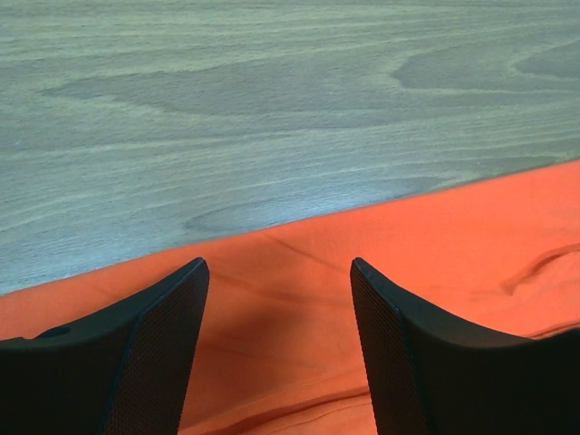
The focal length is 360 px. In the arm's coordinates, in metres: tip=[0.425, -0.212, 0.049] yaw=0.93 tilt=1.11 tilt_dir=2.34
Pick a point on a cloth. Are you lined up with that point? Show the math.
Cloth: at (488, 249)
Spot straight below the gripper: (262, 270)
Error right in the picture ≈ 0.139 m
Error up in the picture ≈ 0.015 m
Picture right, in the arm's axes = (cos(yaw), sin(yaw)) = (cos(0.93), sin(0.93)) = (0.598, 0.802)
Picture up, in the arm's axes = (-sin(yaw), cos(yaw)) = (-0.802, 0.598)
Move = error right × picture right + error up × picture up = 0.139 × (0.598, 0.802) + 0.015 × (-0.802, 0.598) = (0.071, 0.120) m
Target = tip + move = (0.425, -0.212) + (0.071, 0.120) = (0.496, -0.092) m
Distance to move = √(0.071² + 0.120²) = 0.139 m
Lined up (within 0.02 m)? 0.139 ≥ 0.02, so no
